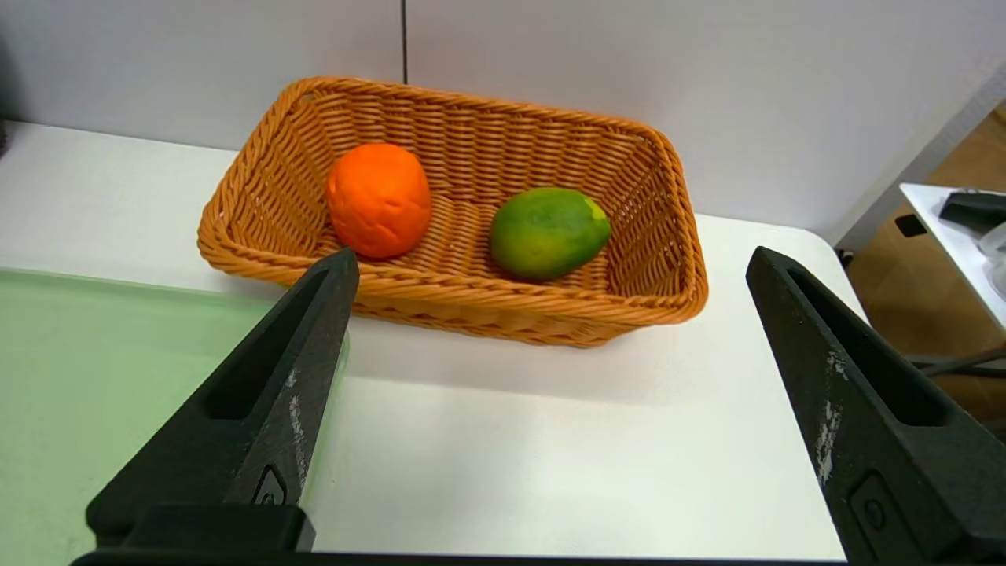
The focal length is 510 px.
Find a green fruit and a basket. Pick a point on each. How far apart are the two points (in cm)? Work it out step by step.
Green fruit: at (550, 233), depth ~ 34.5 cm
Basket: at (497, 148), depth ~ 41.7 cm
Difference in the image plane ~ 8.5 cm
Depth difference = 41.7 - 34.5 = 7.2 cm
Total distance = sqrt(difference in the image plane**2 + depth difference**2) = sqrt(8.5**2 + 7.2**2) = 11.1 cm
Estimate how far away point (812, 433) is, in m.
0.099
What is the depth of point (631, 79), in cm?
39.3
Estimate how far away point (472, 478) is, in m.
0.306
